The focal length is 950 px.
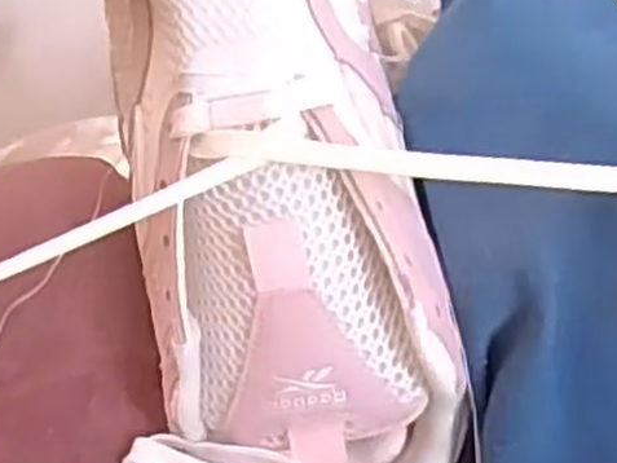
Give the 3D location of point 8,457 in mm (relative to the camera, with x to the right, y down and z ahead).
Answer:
(-90, 68, 280)

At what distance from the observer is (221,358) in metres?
0.277

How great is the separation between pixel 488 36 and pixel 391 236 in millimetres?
91

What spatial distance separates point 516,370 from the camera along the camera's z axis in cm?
29.1

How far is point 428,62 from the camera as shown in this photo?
0.329 metres

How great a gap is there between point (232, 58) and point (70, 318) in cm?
9.6

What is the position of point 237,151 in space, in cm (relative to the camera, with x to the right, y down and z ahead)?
(-1.9, -2.1, 25.3)

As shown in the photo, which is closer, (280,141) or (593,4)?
(280,141)

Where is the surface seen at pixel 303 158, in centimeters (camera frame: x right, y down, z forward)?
(-0.2, -2.0, 25.9)

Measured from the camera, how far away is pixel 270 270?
0.851 ft

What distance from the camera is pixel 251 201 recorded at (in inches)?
10.13

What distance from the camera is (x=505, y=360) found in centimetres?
29.5

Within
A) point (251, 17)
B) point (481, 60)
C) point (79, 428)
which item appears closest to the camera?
point (251, 17)

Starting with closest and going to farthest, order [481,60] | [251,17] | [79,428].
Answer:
[251,17], [79,428], [481,60]

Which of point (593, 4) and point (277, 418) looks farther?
point (593, 4)

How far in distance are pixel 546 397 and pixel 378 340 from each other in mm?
57

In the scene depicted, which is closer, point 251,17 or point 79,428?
point 251,17

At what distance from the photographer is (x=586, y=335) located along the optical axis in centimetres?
28.3

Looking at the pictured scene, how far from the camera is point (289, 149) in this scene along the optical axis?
0.844 feet

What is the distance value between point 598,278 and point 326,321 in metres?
0.080

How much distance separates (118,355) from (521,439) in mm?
124

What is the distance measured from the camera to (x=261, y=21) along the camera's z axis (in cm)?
25.2

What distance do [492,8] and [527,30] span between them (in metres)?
0.017
